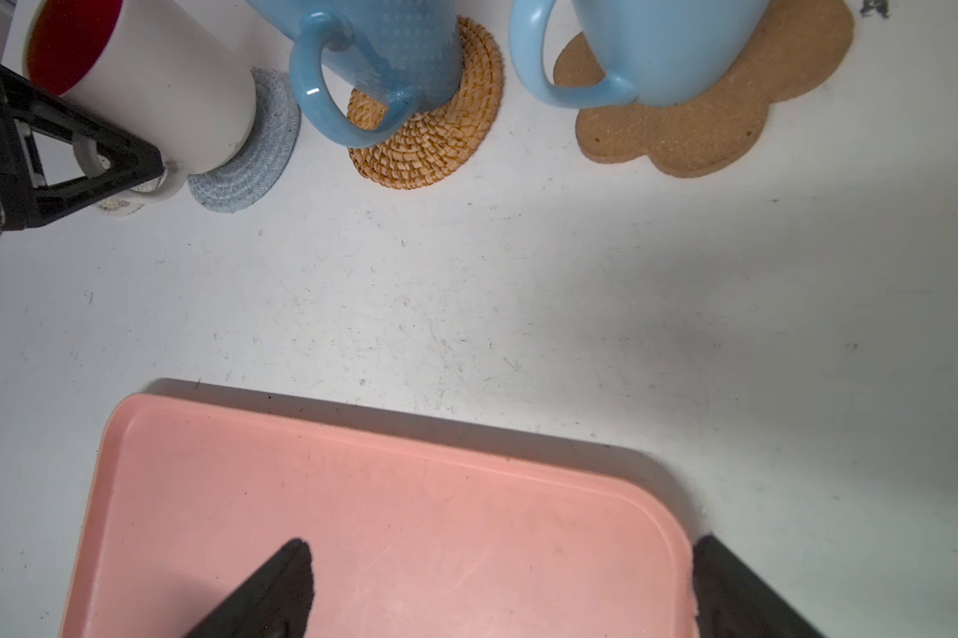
Prompt: Should a gripper that must stay clear of the handle at pixel (522, 29) avoid moving left from the white mug at pixel (116, 49), as seen by the camera?
Response: no

Prompt: Dragging both straight at the camera, does the handle at pixel (522, 29) reach it after the white mug at pixel (116, 49)?
Response: no

Prompt: Which sideways nudge to the patterned blue mug at pixel (367, 19) is the risky one with the white mug at pixel (116, 49) nearby, right or left from the camera's view?
Response: left

Prompt: With the camera turning leftward, would whatever is at the centre of the current view leave the shot later or earlier than the flower-shaped cork coaster at pixel (696, 135)?
Response: later

Prompt: If the arm was aimed at the patterned blue mug at pixel (367, 19) but stopped at the handle at pixel (522, 29), on which side of its target did it miss, left or right?
Response: right

